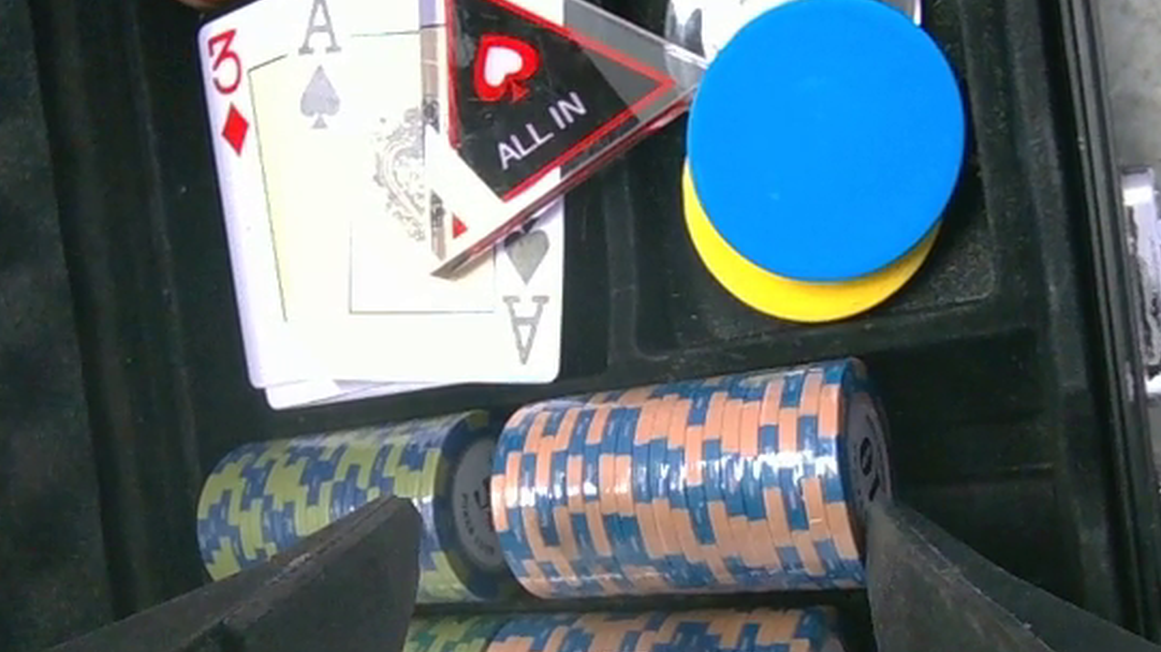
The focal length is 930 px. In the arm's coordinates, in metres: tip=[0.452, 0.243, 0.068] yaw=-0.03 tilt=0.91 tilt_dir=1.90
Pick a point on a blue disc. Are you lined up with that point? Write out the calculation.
Blue disc: pixel (825, 131)
Where the gripper would land if lowered vertically: (664, 512)
Gap right in the picture ≈ 0.023 m
Gap up in the picture ≈ 0.066 m
Picture right, in the arm's axes = (cos(yaw), sin(yaw)) = (cos(-0.03), sin(-0.03)) = (1.000, -0.030)
Picture up, in the arm's axes = (-sin(yaw), cos(yaw)) = (0.030, 1.000)
Move = gap right · picture right + gap up · picture up = 0.023 · (1.000, -0.030) + 0.066 · (0.030, 1.000) = (0.025, 0.065) m
Target = tip + move = (0.452, 0.243) + (0.025, 0.065) = (0.477, 0.308) m
Distance to move = √(0.025² + 0.065²) = 0.070 m
Lined up (within 0.02 m)? 0.070 ≥ 0.02, so no
